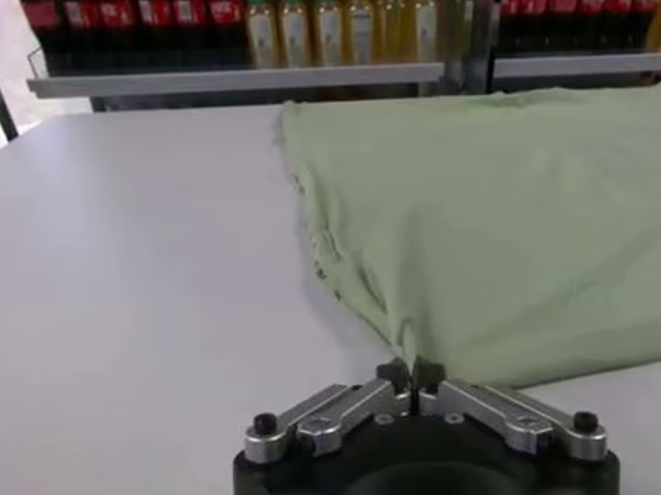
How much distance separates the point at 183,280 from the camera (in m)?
0.319

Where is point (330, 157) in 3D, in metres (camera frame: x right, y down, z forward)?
(0.001, -0.084, 0.458)

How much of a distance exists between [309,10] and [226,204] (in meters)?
0.830

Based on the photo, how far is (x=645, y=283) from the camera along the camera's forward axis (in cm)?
28.4

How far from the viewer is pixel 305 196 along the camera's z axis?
1.303 feet

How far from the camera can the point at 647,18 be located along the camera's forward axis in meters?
1.109

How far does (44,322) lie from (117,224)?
111 millimetres

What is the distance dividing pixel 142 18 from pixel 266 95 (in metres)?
0.346

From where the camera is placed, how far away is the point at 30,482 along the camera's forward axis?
206mm

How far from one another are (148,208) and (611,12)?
1.188 metres

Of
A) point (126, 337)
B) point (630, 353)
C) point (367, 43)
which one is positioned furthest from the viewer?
point (367, 43)

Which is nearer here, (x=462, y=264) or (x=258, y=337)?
(x=258, y=337)

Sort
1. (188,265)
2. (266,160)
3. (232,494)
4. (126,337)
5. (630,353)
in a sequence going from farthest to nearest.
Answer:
(266,160) > (188,265) > (126,337) > (630,353) > (232,494)

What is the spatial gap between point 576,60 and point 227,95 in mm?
884

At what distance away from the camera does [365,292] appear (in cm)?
27.9

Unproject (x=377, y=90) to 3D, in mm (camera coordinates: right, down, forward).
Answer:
(125, -415, 1277)

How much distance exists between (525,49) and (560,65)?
9.4cm

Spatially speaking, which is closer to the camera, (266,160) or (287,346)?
(287,346)

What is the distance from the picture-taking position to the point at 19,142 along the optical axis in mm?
538

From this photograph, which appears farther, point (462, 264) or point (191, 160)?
point (191, 160)

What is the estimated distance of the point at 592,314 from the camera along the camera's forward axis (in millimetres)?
264

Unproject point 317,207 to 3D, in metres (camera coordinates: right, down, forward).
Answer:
(-0.009, -0.030, 0.370)

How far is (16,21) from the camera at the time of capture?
5.147 ft
